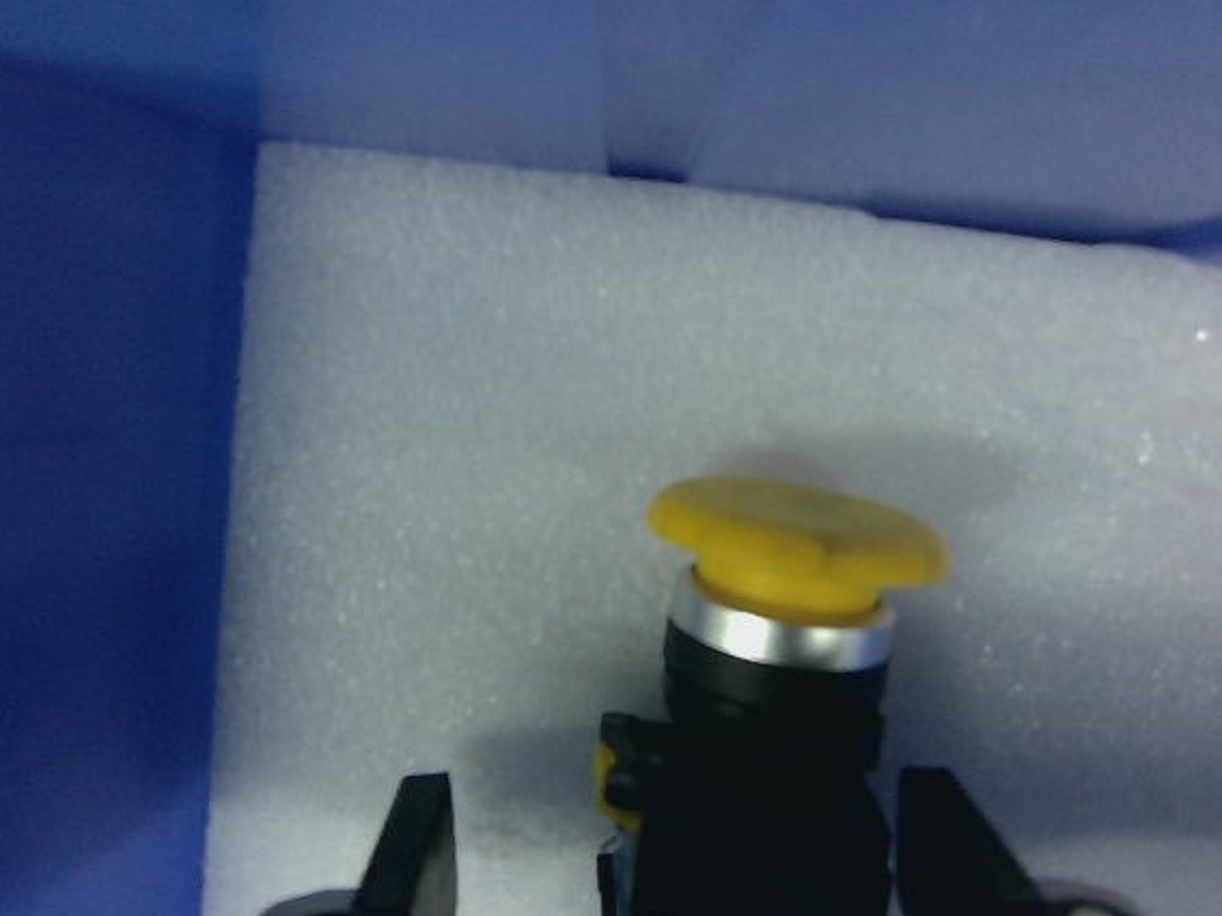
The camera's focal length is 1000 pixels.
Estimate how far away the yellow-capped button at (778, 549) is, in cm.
13.0
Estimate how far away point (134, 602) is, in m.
0.14
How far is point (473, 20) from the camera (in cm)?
8.3
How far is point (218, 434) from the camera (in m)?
0.15
